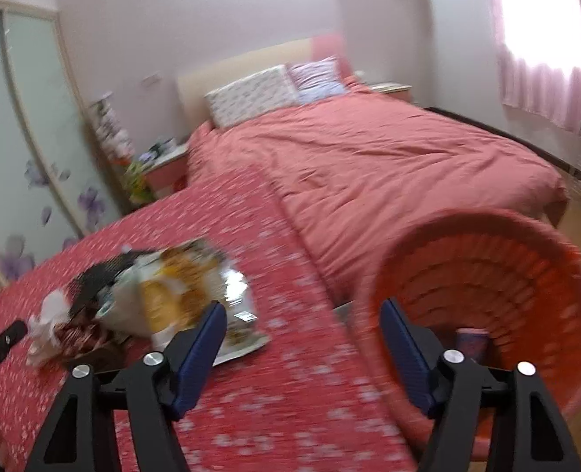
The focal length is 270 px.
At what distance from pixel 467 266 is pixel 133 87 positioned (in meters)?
2.364

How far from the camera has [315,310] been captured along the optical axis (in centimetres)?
21.9

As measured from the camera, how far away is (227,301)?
0.216 m

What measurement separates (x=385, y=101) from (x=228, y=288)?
1.752m

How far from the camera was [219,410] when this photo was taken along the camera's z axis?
0.545 feet

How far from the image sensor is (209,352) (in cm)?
9.4

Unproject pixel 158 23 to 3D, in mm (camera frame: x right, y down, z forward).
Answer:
(-1064, -1645, 1428)

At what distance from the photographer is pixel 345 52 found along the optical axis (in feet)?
6.290

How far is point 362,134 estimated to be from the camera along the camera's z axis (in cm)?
118.2

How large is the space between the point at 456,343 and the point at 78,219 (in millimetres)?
1932

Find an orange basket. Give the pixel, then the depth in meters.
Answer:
(524,282), 0.244 meters

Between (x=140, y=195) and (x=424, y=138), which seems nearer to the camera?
(x=424, y=138)

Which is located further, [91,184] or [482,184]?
[91,184]

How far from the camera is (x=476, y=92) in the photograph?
1.833 m

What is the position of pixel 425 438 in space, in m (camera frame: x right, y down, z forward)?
(0.087, 0.135, 0.124)

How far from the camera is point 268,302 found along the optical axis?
0.779ft

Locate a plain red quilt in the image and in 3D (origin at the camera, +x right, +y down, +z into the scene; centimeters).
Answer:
[393,159], at (37.2, -27.8, 90.7)

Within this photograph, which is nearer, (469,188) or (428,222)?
(428,222)

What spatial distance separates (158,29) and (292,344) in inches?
92.75
